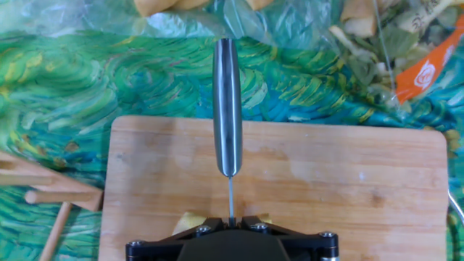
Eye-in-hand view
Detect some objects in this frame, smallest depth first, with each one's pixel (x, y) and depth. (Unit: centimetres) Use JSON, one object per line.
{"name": "plastic bag of vegetables", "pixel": [396, 49], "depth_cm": 29.8}
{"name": "wooden cutting board", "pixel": [383, 191], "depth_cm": 31.4}
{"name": "wooden rack", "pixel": [51, 185], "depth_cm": 32.6}
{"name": "clear plastic bag", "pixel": [293, 24], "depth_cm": 34.7}

